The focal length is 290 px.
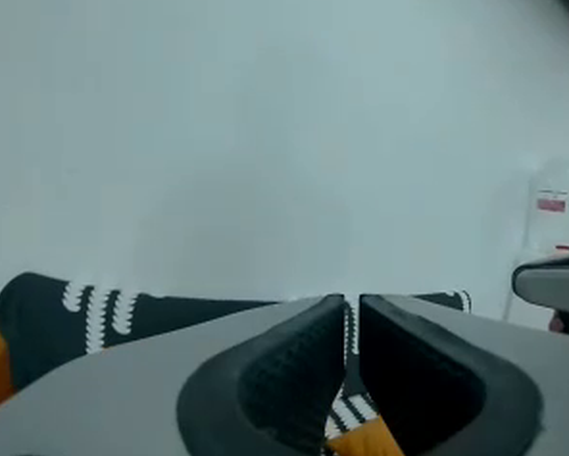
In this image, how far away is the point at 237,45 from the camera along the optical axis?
72.1 centimetres

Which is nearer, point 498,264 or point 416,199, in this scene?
point 416,199

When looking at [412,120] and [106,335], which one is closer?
[106,335]

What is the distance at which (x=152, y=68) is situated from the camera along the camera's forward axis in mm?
682

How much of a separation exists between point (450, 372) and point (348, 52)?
3.180 ft

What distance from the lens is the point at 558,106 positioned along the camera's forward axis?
1228mm

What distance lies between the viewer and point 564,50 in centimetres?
118.7

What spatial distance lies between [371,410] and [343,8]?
4.240 ft

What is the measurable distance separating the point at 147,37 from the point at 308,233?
0.723 metres

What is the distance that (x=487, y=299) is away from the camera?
123.8 cm

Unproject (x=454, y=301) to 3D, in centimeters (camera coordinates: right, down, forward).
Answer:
(67.4, 33.3, 108.4)

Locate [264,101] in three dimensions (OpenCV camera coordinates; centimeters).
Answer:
(-6.8, -35.5, 77.9)

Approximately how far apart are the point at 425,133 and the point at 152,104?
2.998 ft

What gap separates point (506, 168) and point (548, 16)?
1.307m

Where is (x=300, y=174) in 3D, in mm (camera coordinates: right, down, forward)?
(46, -158, 856)

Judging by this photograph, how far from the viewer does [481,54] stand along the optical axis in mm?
965

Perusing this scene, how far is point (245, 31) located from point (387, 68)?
19.82 inches

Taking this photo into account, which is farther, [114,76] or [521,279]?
[114,76]

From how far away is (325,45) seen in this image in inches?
30.88

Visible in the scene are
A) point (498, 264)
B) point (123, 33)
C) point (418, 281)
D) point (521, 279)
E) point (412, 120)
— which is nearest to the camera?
point (521, 279)

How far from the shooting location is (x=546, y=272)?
164mm

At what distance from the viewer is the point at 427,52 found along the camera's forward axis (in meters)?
0.887

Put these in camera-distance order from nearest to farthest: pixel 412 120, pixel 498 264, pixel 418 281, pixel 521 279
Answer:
1. pixel 521 279
2. pixel 412 120
3. pixel 418 281
4. pixel 498 264
